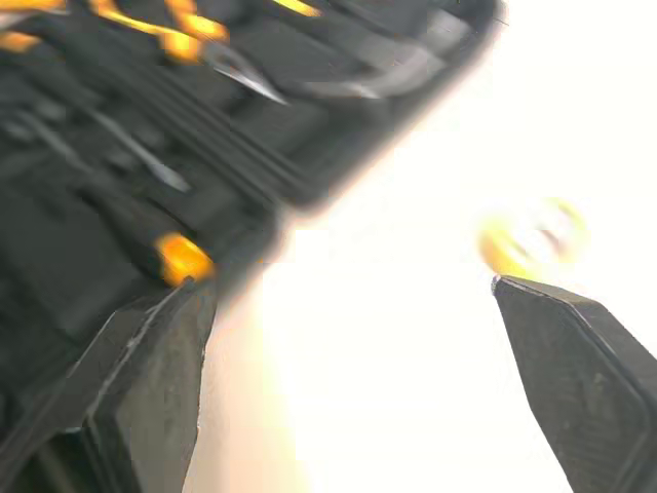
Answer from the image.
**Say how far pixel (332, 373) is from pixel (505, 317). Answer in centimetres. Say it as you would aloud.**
Nine centimetres.

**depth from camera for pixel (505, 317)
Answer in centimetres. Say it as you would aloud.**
Ten centimetres.

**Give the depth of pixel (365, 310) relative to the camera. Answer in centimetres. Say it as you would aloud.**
Nineteen centimetres.

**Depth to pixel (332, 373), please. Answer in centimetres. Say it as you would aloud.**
Seventeen centimetres.

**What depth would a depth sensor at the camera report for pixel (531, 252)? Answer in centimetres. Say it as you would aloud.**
Twenty centimetres.

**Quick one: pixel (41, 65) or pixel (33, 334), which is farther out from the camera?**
Pixel (41, 65).

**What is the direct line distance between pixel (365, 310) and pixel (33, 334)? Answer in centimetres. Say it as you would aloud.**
Fourteen centimetres.

